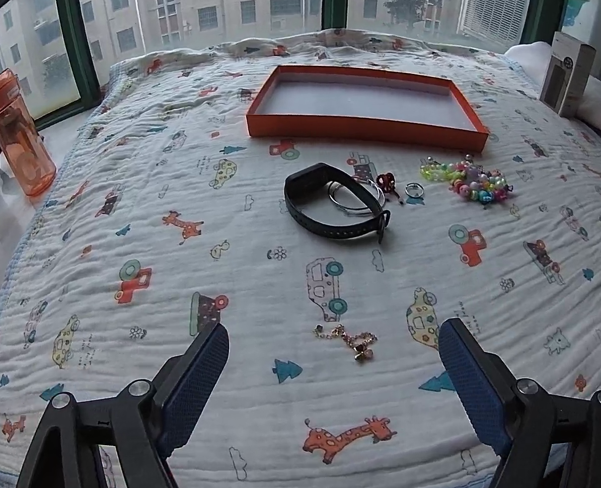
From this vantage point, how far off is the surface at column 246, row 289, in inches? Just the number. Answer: 9.0
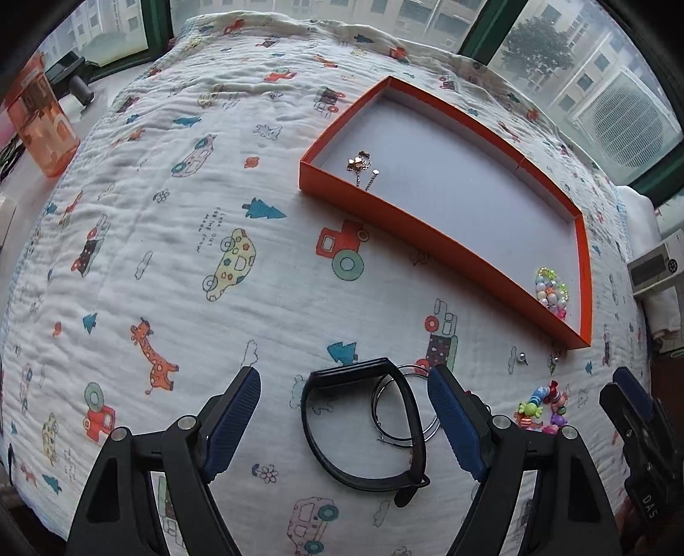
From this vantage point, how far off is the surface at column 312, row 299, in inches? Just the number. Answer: 6.4
